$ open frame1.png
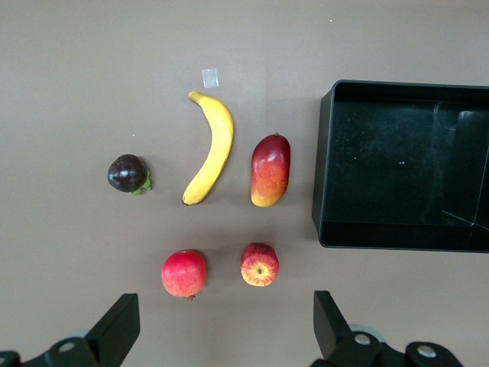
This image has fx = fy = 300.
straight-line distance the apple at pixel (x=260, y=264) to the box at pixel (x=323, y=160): 19.6 centimetres.
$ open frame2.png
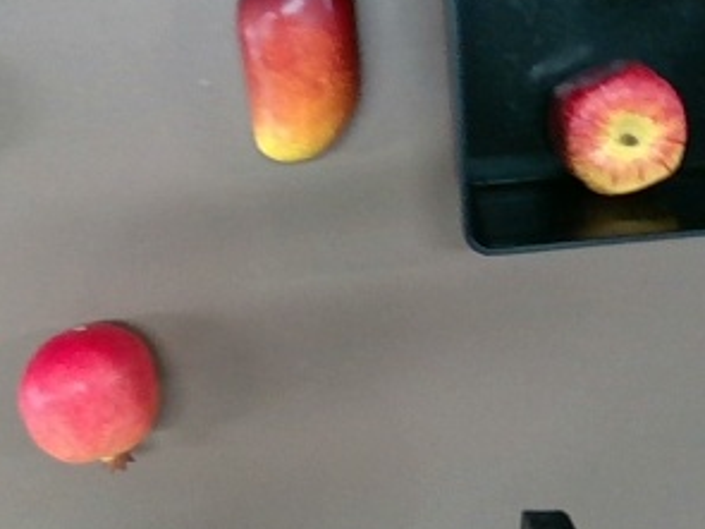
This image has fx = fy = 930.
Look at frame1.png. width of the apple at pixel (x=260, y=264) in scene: 6.4 centimetres.
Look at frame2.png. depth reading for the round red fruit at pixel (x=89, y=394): 51.0 centimetres.
